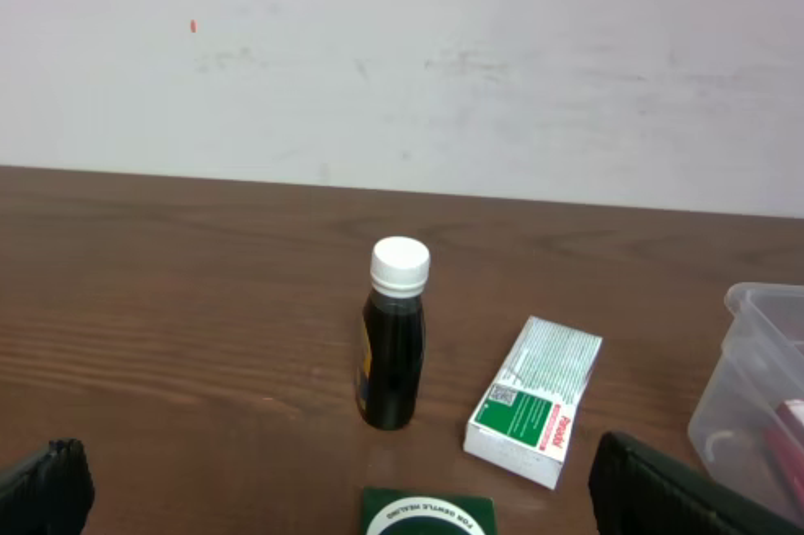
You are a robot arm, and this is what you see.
For someone facing the lens head-on, which arm, left or right, could reach the container @ (768, 421) without crossing their body?
Answer: left
From which side should air be blown at the container @ (768, 421) to move it toward the photo's middle, left or right?
Answer: right
